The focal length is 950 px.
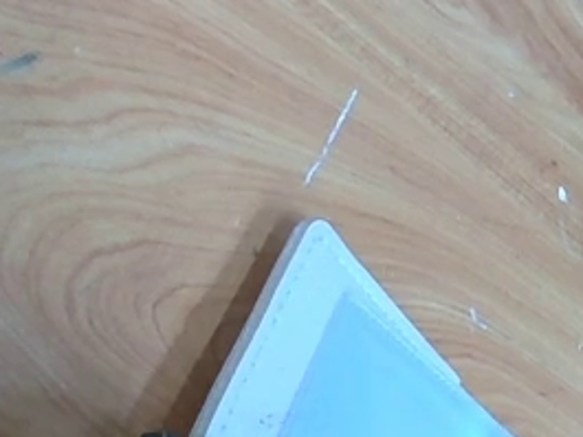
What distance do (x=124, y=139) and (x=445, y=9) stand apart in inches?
3.22

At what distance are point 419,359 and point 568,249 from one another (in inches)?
2.40

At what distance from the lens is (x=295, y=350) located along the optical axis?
16.9 cm

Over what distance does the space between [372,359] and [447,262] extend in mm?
34

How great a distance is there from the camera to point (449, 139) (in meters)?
0.207

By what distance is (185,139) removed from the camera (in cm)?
16.6

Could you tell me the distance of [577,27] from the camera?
235 millimetres

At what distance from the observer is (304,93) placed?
183 mm

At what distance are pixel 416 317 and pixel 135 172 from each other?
7.2cm

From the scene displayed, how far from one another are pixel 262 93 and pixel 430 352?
0.062 meters

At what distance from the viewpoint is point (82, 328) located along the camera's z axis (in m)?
0.152

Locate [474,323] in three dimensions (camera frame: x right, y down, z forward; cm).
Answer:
(3.9, 2.3, 21.1)

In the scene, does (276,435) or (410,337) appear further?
(410,337)

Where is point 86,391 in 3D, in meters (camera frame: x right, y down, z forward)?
(-0.034, 0.028, 0.152)

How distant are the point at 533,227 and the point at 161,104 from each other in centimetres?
10.0

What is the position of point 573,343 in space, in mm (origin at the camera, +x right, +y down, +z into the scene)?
(67, 31, 232)

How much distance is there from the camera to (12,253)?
0.475 feet

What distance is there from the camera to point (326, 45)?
18.6 cm

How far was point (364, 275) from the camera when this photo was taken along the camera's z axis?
181 millimetres
